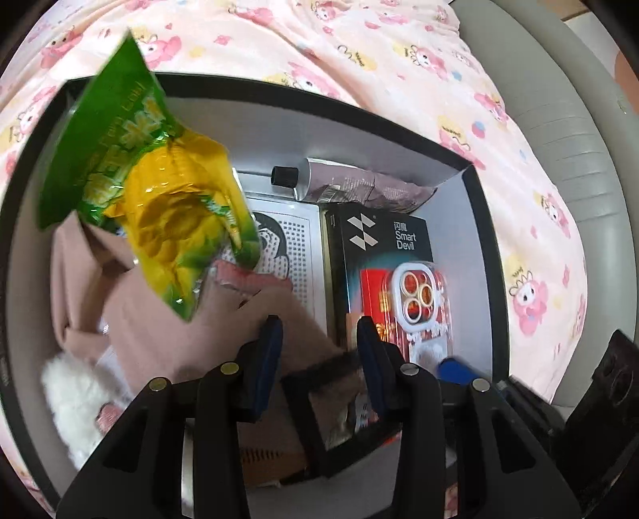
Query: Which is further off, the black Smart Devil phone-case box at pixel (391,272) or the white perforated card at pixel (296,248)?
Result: black Smart Devil phone-case box
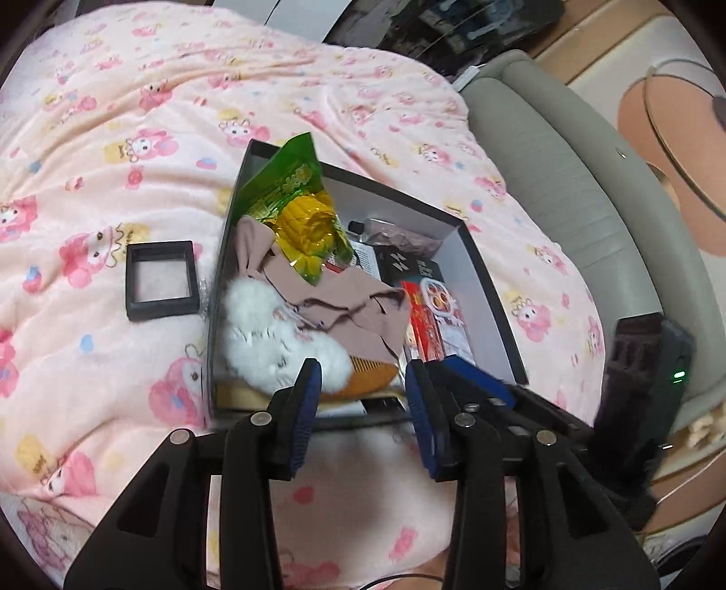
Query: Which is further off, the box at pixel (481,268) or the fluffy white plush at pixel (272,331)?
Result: box
